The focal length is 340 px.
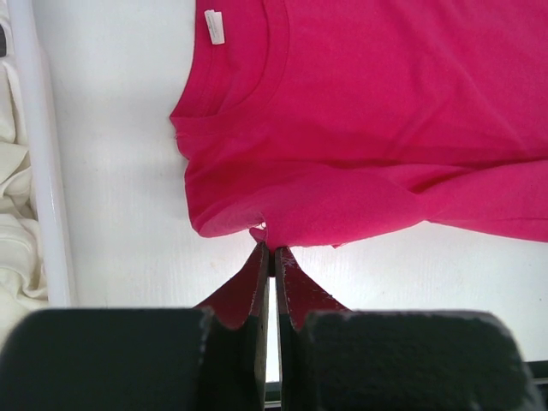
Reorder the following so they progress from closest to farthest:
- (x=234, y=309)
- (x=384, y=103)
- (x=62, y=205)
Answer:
(x=234, y=309)
(x=62, y=205)
(x=384, y=103)

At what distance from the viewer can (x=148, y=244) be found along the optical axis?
333 millimetres

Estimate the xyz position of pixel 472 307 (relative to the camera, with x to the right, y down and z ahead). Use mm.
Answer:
(237, 117, 402)

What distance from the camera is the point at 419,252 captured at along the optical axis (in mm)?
380

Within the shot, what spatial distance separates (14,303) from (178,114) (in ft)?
0.650

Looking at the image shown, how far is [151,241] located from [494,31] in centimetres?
41.6

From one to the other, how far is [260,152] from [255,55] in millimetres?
91

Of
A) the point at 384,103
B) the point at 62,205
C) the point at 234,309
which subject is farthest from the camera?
the point at 384,103

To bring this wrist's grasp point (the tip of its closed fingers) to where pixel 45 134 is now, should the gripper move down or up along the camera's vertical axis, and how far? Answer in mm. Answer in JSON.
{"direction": "up", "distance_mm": 67}

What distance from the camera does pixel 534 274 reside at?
40.9 cm

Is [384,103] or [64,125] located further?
[384,103]

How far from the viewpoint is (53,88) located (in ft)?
0.981

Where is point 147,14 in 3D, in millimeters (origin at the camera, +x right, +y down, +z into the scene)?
(-117, -178, 302)

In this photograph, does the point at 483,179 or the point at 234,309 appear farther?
the point at 483,179

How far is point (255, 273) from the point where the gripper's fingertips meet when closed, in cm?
4.6

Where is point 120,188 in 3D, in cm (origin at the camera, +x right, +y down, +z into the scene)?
(-15.0, -2.1, 32.1)

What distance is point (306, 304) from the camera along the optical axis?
80mm

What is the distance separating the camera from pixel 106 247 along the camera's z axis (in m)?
0.327

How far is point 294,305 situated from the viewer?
8.0 cm

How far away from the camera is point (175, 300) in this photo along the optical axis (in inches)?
13.60

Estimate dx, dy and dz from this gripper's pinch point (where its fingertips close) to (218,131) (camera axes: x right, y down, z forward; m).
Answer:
(-0.053, -0.092, 0.168)

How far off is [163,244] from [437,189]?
278mm

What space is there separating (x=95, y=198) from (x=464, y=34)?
1.330 feet

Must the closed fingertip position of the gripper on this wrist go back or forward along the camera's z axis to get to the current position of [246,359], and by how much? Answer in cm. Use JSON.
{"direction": "back", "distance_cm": 9.6}

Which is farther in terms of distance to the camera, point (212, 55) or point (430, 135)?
point (430, 135)

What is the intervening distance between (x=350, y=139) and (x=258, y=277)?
0.271m

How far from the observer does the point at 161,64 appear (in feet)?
1.016
